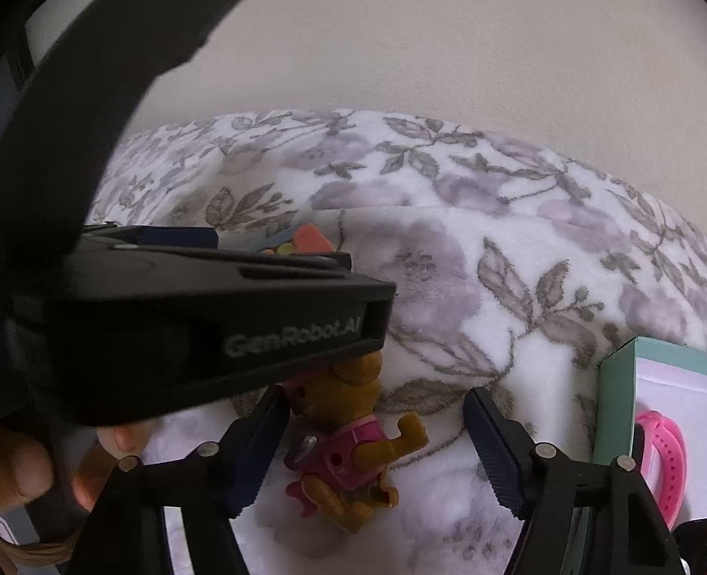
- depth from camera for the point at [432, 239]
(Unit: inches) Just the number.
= 6
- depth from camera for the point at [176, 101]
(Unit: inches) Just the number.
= 15
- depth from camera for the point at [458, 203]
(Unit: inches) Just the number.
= 7
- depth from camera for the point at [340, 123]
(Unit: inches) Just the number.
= 11
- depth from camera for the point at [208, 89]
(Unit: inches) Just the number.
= 14
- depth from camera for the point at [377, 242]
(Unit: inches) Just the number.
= 7
